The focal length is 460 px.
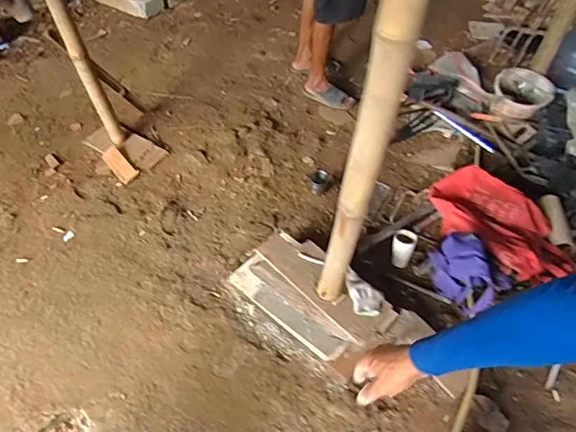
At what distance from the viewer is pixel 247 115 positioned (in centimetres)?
218.3

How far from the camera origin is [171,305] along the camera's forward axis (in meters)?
1.458

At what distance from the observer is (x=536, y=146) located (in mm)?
2201

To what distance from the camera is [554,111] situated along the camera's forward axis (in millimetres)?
2262

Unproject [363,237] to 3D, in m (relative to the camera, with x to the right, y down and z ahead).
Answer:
(0.286, 0.083, 1.762)

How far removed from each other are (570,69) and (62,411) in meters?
2.582

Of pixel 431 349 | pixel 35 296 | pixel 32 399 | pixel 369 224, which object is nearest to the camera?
pixel 431 349

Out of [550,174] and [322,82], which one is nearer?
[550,174]

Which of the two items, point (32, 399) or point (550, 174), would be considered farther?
point (550, 174)

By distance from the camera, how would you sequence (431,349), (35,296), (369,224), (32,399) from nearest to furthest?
(431,349), (32,399), (35,296), (369,224)

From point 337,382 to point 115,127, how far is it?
53.84 inches

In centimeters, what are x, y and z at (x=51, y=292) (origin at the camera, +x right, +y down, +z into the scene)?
(-78.4, 25.1, 148.4)

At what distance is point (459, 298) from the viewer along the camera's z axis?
158.7 centimetres

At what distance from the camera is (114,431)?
1237 millimetres

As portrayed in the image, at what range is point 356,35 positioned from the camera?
107.14 inches

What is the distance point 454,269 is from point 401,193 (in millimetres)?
508

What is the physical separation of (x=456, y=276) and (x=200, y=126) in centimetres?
127.7

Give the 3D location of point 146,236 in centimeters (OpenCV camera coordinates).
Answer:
(-51.9, 7.5, 166.6)

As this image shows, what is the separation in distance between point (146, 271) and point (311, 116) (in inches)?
46.09

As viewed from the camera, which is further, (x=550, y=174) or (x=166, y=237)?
(x=550, y=174)

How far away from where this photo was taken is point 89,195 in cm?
179.1

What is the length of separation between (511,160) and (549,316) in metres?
1.878

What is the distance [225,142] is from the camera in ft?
6.724
